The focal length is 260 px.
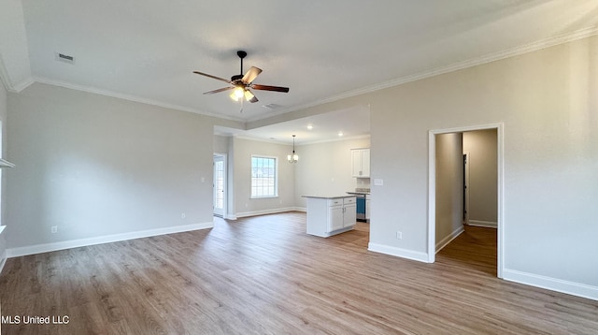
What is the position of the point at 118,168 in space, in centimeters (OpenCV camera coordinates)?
(-366, 3, 525)

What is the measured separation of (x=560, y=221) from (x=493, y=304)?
1.38 metres

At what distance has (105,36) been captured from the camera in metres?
3.11

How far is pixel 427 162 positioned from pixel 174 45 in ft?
12.9

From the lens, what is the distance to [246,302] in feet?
8.98

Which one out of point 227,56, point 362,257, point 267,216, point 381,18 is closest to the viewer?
point 381,18

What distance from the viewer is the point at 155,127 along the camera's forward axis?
5762 mm

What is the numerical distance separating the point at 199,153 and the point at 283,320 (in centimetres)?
505

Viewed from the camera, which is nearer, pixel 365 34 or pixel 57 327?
pixel 57 327

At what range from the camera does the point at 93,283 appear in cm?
320

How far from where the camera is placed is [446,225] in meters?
5.16

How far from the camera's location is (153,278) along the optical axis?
3359mm

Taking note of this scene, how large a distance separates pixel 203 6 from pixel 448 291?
159 inches

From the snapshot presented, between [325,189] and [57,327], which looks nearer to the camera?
[57,327]

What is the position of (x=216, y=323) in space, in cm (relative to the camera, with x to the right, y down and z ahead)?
(-75, 141, 235)

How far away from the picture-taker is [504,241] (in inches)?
134

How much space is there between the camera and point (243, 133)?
26.5ft

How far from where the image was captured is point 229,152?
841 centimetres

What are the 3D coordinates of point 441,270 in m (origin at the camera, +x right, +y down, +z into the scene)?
(2.02, 1.46, 3.67)

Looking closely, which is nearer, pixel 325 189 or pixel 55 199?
pixel 55 199

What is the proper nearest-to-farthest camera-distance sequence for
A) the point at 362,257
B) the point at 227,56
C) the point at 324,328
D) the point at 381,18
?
the point at 324,328
the point at 381,18
the point at 227,56
the point at 362,257

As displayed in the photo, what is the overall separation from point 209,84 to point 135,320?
3696 millimetres

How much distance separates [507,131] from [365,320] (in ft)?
9.94
